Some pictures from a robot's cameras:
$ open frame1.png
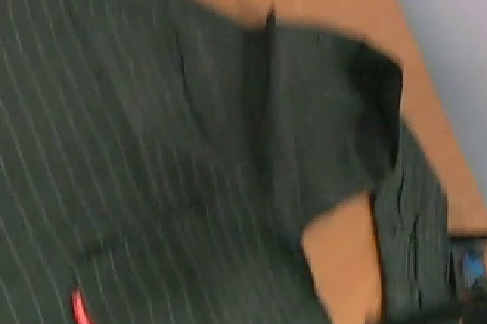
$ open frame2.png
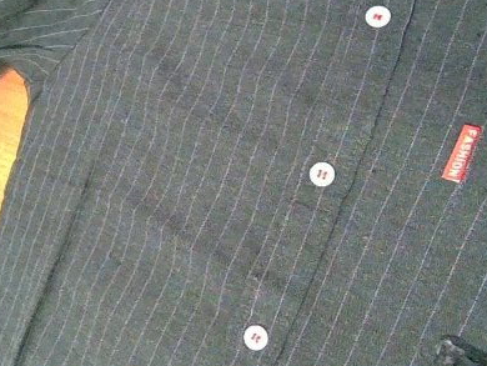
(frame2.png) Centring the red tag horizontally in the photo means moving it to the left.
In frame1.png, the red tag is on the left.
